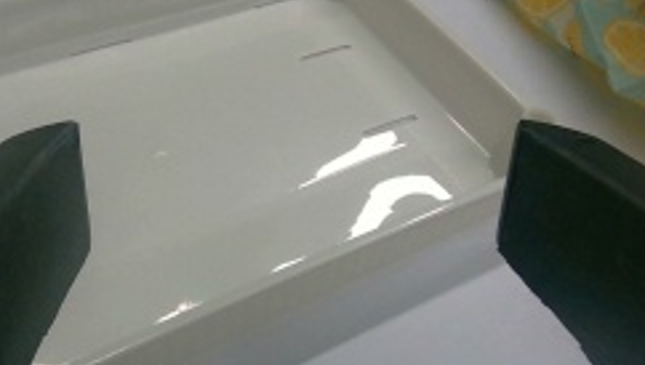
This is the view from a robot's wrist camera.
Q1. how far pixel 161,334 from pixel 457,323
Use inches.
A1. Around 5.0 inches.

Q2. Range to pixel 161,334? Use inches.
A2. Around 7.4 inches.

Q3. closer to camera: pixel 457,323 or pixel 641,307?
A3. Pixel 641,307.

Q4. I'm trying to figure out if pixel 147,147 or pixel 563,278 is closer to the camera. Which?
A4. Pixel 563,278.

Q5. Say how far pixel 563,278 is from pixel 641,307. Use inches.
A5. Around 0.6 inches.

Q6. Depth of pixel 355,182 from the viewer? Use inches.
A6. Around 11.3 inches.

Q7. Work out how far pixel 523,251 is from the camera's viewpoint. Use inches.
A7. Around 4.0 inches.

